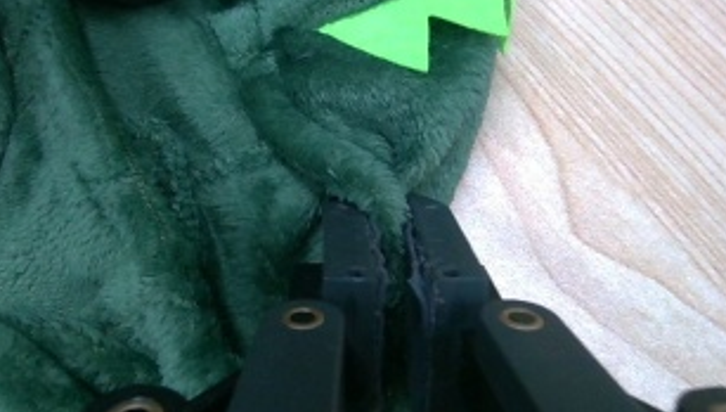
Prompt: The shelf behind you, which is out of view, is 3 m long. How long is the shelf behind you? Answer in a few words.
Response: 3 m long

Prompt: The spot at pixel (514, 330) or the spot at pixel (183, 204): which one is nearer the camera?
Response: the spot at pixel (514, 330)

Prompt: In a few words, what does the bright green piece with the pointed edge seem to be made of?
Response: Felt or a similar thin material

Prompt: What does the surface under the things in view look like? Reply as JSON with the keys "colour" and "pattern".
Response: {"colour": "light beige", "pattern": "wood grain"}

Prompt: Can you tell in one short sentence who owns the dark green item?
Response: I can't tell from the photo who owns it.

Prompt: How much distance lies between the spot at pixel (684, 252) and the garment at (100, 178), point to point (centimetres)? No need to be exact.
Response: 12 cm

